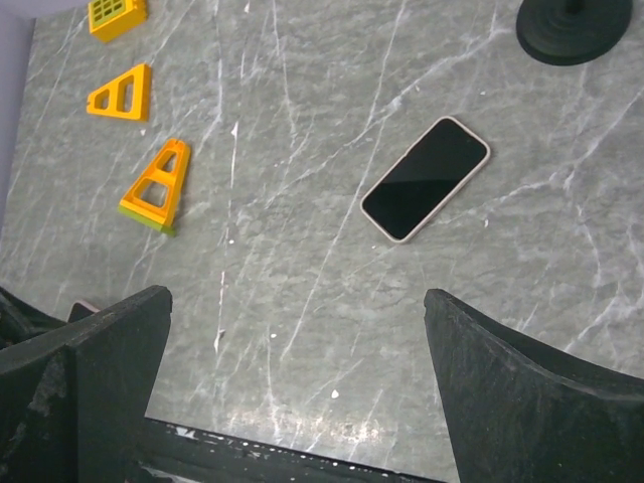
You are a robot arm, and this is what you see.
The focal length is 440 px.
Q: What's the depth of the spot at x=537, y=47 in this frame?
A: That's 48.3 cm.
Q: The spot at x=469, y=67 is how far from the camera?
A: About 51.9 cm.
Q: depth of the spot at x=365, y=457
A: 49.9 cm, roughly.
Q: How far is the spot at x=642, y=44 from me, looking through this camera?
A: 45.7 cm from the camera.
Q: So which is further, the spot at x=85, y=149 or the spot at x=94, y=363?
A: Probably the spot at x=85, y=149.
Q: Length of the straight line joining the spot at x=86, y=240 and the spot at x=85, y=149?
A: About 16.3 cm.
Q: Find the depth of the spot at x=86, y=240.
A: Estimated at 71.1 cm.
